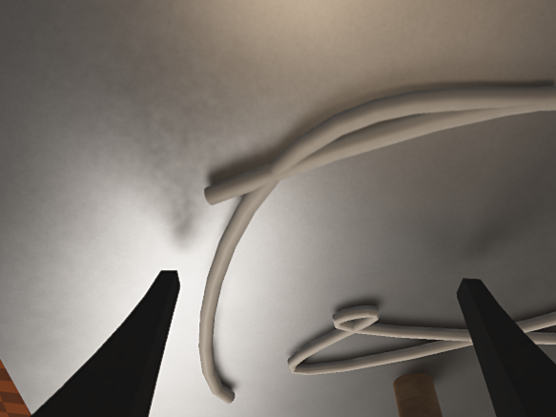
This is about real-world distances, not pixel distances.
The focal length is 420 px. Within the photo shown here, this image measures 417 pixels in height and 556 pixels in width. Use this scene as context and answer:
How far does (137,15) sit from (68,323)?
0.12 metres

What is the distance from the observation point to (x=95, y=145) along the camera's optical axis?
10.7 cm

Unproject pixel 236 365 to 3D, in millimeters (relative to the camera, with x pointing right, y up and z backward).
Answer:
(-17, -64, -170)

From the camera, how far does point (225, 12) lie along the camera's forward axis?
86mm

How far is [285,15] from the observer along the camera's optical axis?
0.283ft

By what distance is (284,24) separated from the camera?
0.09m

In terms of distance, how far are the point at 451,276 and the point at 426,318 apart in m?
0.02

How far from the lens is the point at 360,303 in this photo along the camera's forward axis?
14.4cm

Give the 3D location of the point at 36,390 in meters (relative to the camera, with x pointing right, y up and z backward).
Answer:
(-0.107, -0.081, -0.188)

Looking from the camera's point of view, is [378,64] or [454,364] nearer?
[378,64]

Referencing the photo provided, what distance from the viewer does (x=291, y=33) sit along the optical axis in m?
0.09

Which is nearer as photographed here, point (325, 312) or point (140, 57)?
point (140, 57)

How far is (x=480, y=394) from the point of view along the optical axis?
0.587 feet

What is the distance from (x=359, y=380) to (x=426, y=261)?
0.235 feet

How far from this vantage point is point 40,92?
99 millimetres

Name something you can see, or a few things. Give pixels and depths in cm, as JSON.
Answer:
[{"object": "cylinder", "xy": [418, 403], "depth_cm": 16.0}]

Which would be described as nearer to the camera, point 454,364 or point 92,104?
point 92,104

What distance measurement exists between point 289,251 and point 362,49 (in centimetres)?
6.4
